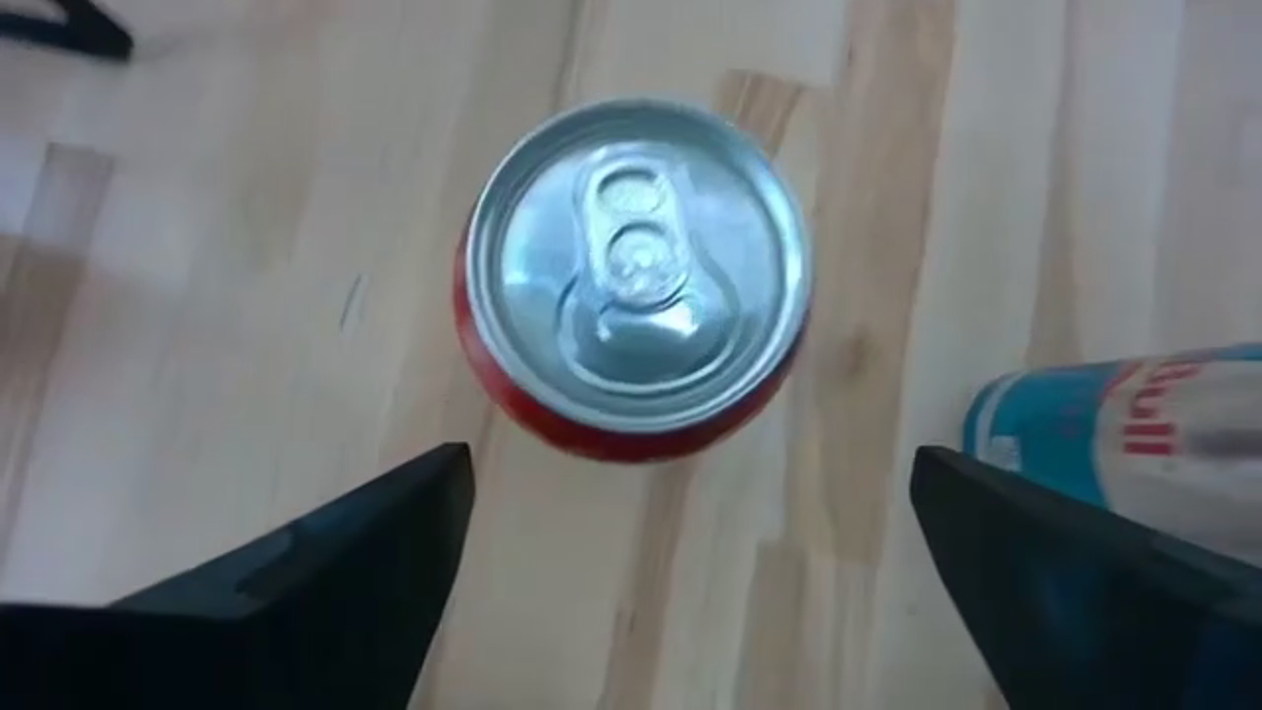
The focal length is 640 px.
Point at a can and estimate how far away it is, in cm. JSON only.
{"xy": [633, 294], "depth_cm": 10.0}
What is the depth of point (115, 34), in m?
0.21
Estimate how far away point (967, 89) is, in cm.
24.0
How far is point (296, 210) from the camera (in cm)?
21.9
